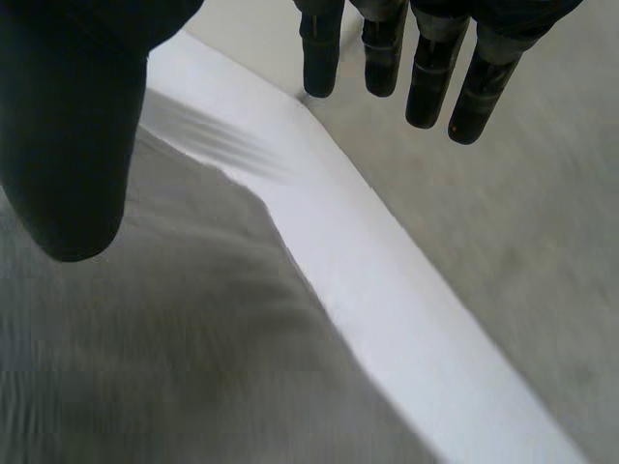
Operator: How far off is the spot at (238, 18) from the spot at (380, 156)? (in mm) Tell me briefly.
Robot: Close to 382 mm.
Operator: From the camera, how far is the spot at (380, 156)? (in mm) Tell me briefly.
Robot: 774 mm from the camera.
Operator: How distant is the spot at (391, 105) from the spot at (521, 142)? (in mm) Tell me briefly.
Robot: 263 mm
Operator: Work out how far the spot at (600, 423) is from the camera's viewpoint. (in mm) Tell me briefly.
Robot: About 511 mm from the camera.
Operator: Depth of the spot at (521, 142) from the viewer? (in mm) Tell me briefly.
Robot: Roughly 613 mm from the viewpoint.
Operator: Range to the spot at (238, 18)? (in mm) Answer in a sentence.
Robot: I'd say 724 mm.
Operator: depth from camera for the spot at (245, 53)
(in mm) Tell me briefly.
Robot: 778 mm or so.
